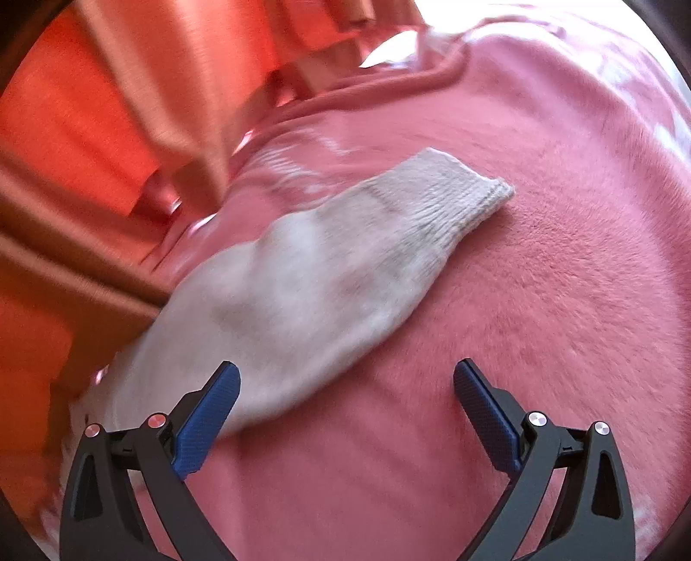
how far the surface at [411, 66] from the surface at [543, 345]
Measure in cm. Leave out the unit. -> 33.3
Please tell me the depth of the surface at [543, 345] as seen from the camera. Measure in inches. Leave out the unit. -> 3.3
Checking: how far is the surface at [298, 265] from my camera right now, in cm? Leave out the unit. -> 13.5
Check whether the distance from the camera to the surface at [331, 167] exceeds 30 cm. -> nope
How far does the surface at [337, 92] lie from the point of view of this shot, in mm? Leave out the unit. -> 244
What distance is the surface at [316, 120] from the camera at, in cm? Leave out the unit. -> 24.5
